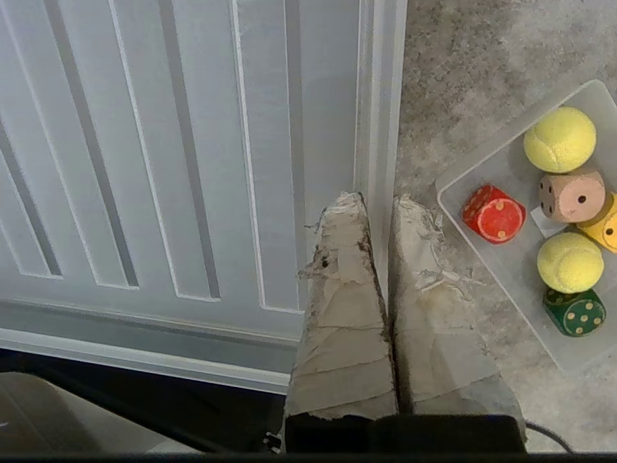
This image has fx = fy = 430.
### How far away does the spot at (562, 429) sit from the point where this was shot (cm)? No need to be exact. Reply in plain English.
Around 56 cm.

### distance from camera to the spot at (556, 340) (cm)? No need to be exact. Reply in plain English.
Its depth is about 48 cm.

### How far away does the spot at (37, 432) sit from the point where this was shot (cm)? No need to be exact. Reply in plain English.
Depth: 30 cm.

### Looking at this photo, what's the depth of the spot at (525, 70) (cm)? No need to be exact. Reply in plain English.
Looks like 43 cm.

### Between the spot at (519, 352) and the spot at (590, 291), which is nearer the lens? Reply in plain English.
The spot at (590, 291) sits closer.

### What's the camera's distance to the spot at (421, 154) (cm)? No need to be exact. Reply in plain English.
47 cm, roughly.

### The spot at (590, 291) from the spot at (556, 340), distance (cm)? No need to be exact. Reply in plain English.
They're about 7 cm apart.

